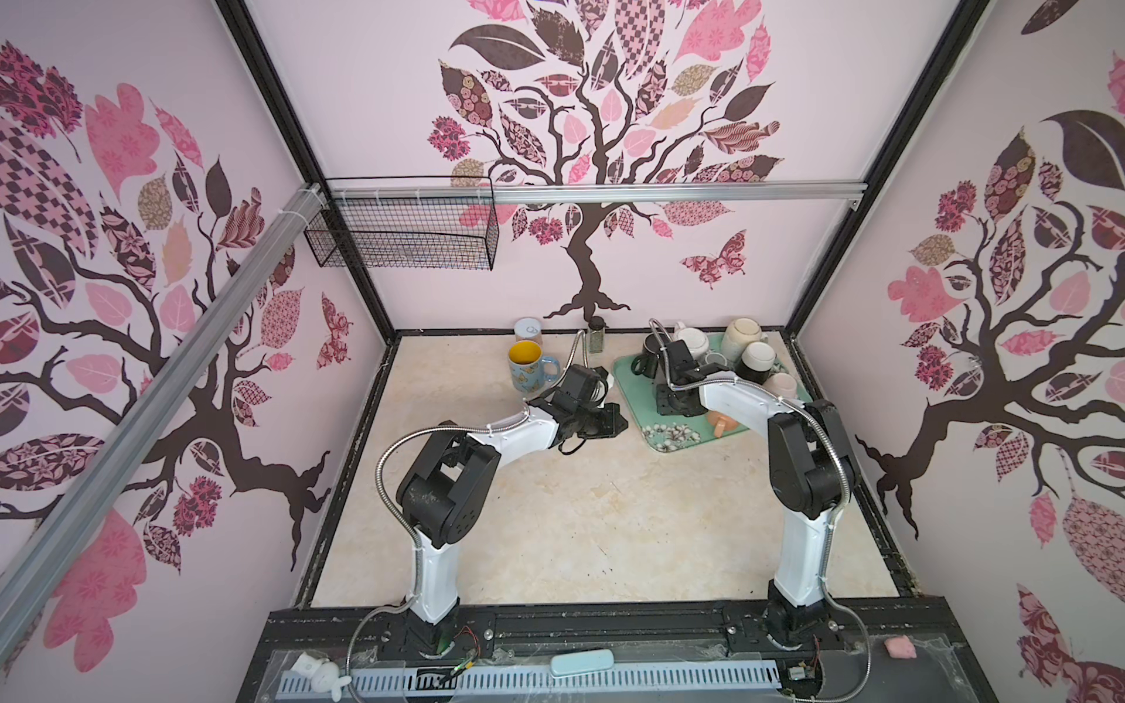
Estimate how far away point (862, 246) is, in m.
1.005
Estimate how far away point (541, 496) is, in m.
0.921
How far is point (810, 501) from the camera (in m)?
0.532
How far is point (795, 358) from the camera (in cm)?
122.5
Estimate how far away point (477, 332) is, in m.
1.262
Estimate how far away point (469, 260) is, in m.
0.887
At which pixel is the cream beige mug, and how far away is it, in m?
(740, 331), 1.106 m
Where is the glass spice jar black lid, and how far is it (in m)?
(596, 324), 1.129 m
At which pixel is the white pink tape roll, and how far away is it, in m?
(527, 328), 1.159 m
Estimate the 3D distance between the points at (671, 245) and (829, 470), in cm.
70.9
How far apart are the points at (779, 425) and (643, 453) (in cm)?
47.7
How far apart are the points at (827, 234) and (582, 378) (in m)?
0.784
